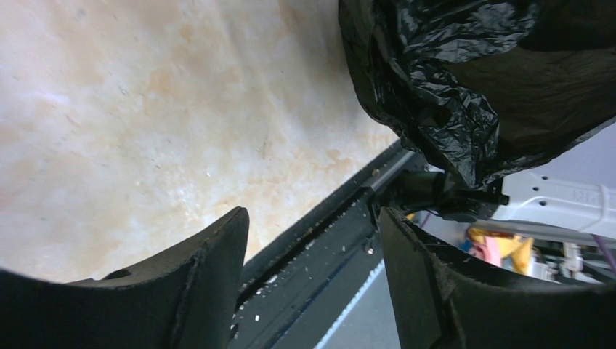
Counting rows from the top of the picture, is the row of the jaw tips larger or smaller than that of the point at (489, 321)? smaller
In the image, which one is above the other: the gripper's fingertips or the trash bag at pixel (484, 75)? the trash bag at pixel (484, 75)
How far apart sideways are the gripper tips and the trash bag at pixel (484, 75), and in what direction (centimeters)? right 11.5 cm
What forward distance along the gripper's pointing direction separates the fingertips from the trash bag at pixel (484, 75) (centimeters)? roughly 10.5 cm
